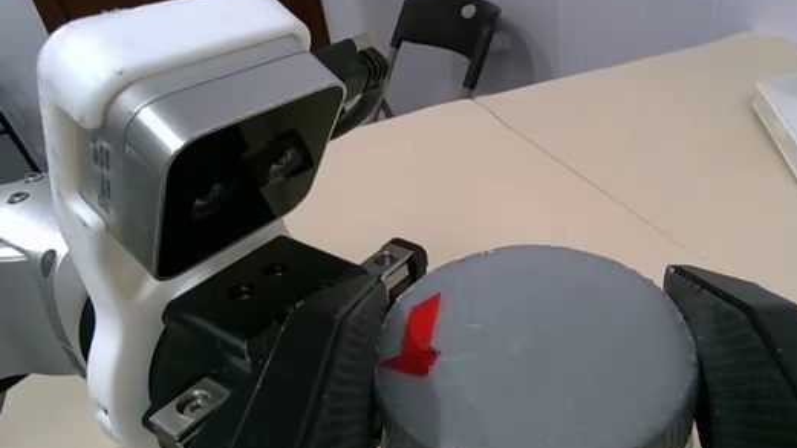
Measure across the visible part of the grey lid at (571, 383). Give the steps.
True size: about 4.5 cm
Edges: (377, 383), (695, 383)
Size in pixels = 695 - 377 = 318 px
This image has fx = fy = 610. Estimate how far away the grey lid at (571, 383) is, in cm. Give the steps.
Depth = focal length * true size / size in pixels = 610 * 4.5 / 318 = 8.6 cm
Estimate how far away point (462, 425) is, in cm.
8.1
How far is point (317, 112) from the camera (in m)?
0.119
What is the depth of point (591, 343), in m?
0.088
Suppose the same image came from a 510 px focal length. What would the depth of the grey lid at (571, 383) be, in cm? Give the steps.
Depth = focal length * true size / size in pixels = 510 * 4.5 / 318 = 7.2 cm
